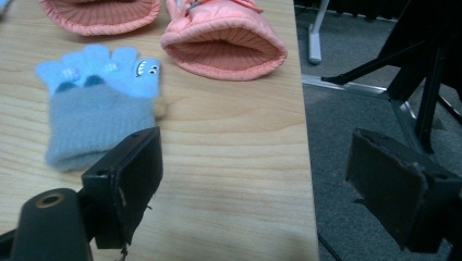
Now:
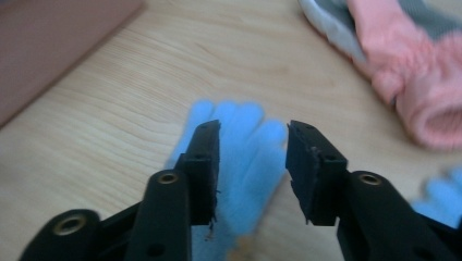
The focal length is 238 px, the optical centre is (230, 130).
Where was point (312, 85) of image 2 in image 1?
[22, 18]
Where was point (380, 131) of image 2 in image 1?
[60, 37]
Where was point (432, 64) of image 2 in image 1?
out of view
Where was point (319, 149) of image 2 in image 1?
on the gripper
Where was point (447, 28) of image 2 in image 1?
out of view
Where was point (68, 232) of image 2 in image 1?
on the gripper
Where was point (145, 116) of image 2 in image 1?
out of view
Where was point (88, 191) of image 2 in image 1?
out of view
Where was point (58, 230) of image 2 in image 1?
on the gripper
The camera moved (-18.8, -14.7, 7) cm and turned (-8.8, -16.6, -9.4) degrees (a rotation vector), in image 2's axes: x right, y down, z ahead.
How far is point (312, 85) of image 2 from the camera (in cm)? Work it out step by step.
In image 1: (22, 18)
Lens distortion: small
Corrected for the turn = (22, 18) rotated by (8.8, 16.6, 9.4) degrees = (130, -31)
Disparity in x = 130 - 312 = -182 px
Pixels from centre = 130 - 230 = -100 px
Depth = (focal length * move right - pixels from centre * move ahead) / disparity = (238 * (-18.8) - (-100) * 7) / (-182) = (-4474.4 - (-700)) / (-182) = -3774.4 / (-182) = 20.7 cm
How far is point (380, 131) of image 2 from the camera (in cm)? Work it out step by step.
In image 1: (60, 37)
Lens distortion: small
Corrected for the turn = (60, 37) rotated by (8.8, 16.6, 9.4) degrees = (158, -12)
Disparity in x = 158 - 380 = -222 px
Pixels from centre = 158 - 230 = -72 px
Depth = (focal length * move right - pixels from centre * move ahead) / disparity = (238 * (-18.8) - (-72) * 7) / (-222) = (-4474.4 - (-504)) / (-222) = -3970.4 / (-222) = 17.9 cm
